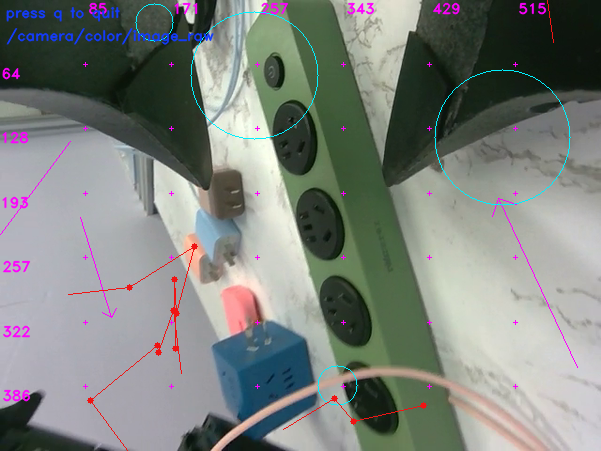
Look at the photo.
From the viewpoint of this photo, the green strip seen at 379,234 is 17.3 cm away.
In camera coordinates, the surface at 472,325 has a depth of 15.9 cm.
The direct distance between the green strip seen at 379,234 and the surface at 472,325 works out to 5.6 cm.
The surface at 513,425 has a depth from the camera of 15.2 cm.
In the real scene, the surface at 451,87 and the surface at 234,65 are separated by 22.6 cm, point to point.
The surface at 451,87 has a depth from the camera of 8.6 cm.
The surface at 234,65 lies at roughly 27.8 cm from the camera.
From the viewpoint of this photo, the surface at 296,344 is 28.6 cm away.
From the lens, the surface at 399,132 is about 12.7 cm away.
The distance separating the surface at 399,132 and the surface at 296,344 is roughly 20.5 cm.
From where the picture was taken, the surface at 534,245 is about 13.0 cm away.
